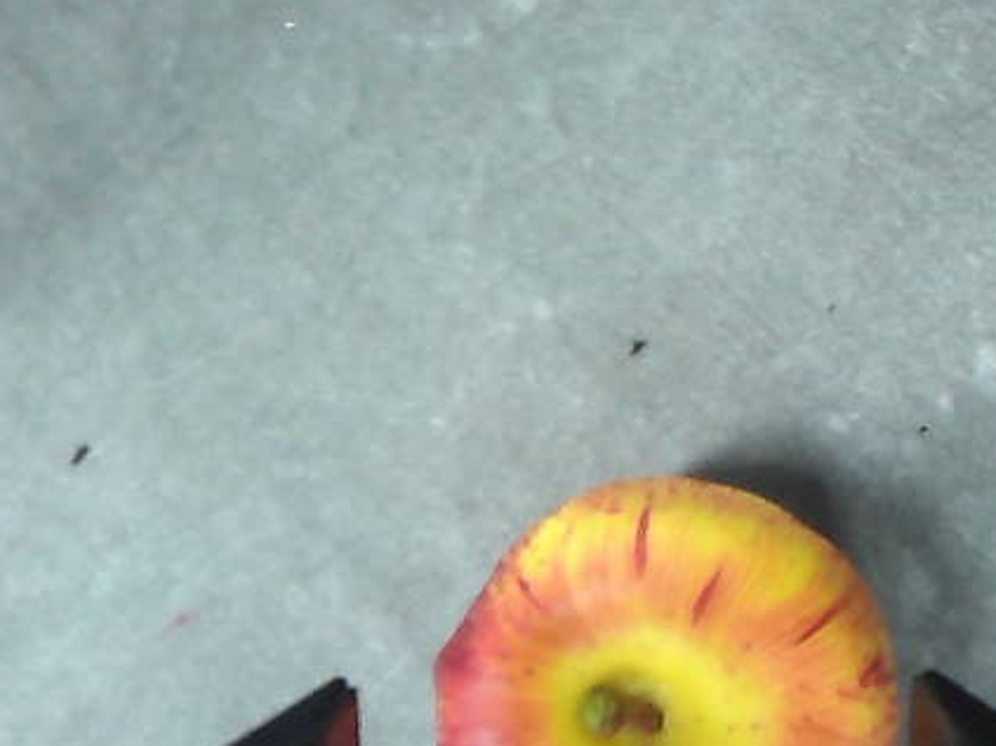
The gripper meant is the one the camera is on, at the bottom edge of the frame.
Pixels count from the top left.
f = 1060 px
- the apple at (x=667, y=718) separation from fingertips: 2.2 centimetres
